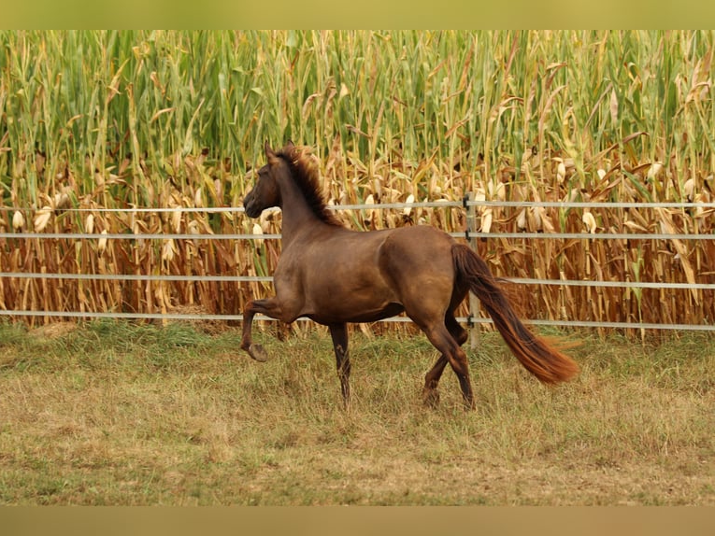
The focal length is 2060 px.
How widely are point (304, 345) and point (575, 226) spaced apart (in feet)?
8.84

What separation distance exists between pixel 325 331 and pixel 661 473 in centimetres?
742

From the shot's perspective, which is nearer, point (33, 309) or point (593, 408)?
point (593, 408)

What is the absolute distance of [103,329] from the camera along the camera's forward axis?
18.9 m

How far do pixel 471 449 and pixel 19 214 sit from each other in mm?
9338

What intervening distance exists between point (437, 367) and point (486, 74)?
20.5 feet

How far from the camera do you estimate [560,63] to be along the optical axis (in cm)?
1839

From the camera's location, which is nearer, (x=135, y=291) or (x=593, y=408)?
(x=593, y=408)

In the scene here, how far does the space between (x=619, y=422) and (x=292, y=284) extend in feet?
8.67

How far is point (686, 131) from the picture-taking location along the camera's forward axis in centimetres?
1817

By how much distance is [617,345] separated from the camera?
17.4m

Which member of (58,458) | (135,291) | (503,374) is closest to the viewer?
(58,458)

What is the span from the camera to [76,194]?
20718 mm

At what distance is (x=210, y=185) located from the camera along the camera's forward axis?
19640 millimetres

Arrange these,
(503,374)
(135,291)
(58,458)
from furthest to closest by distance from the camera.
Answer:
(135,291) > (503,374) > (58,458)

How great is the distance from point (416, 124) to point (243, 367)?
375 cm

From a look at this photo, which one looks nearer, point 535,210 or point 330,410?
point 330,410

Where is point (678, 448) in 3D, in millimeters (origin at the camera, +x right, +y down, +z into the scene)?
(1876, 1058, 12032)

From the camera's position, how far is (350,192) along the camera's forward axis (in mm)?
19266

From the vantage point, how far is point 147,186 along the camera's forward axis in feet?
66.0

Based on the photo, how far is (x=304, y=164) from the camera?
1478 centimetres

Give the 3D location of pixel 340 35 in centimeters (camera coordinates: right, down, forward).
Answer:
(-17, -229, 2031)

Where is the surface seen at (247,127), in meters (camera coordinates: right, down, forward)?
(-1.08, -1.37, 20.08)
